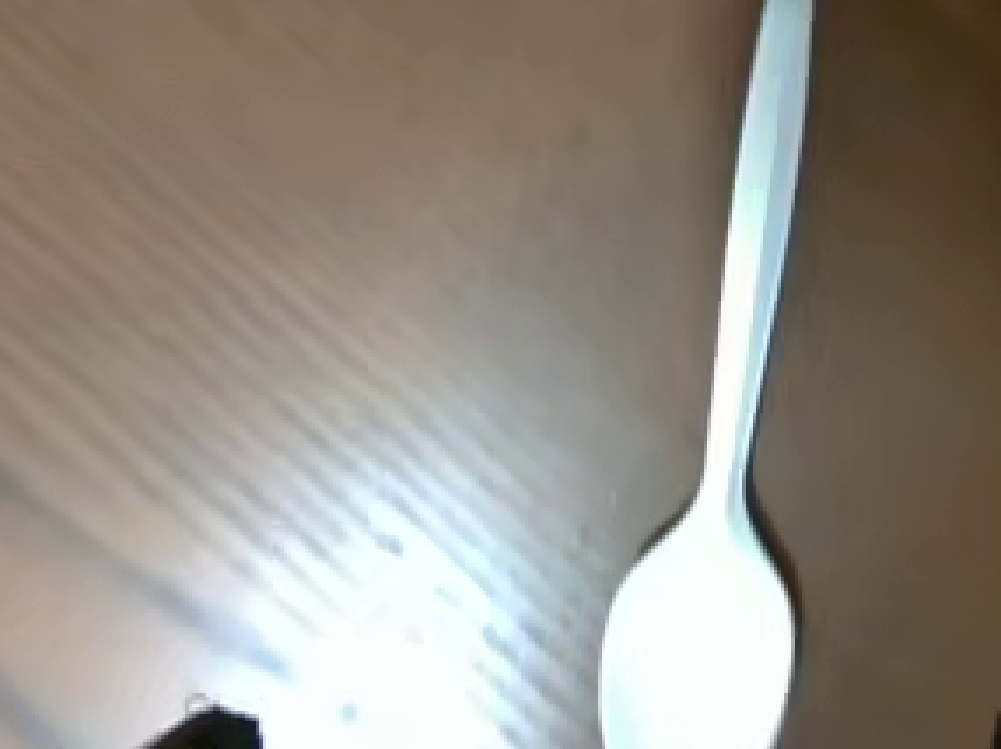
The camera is 22.5 cm above the work surface.
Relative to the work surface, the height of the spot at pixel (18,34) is 0.0 cm.
